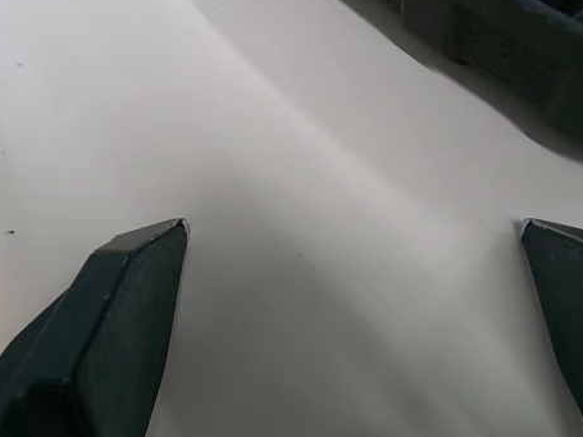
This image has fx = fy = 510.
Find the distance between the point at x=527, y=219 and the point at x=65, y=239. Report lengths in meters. 0.097
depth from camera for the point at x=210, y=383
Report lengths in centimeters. 9.2
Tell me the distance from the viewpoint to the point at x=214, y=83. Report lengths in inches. 5.1
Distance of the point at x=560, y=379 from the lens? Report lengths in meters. 0.088
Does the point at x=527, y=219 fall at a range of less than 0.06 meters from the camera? no
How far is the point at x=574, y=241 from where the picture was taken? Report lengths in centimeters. 8.2
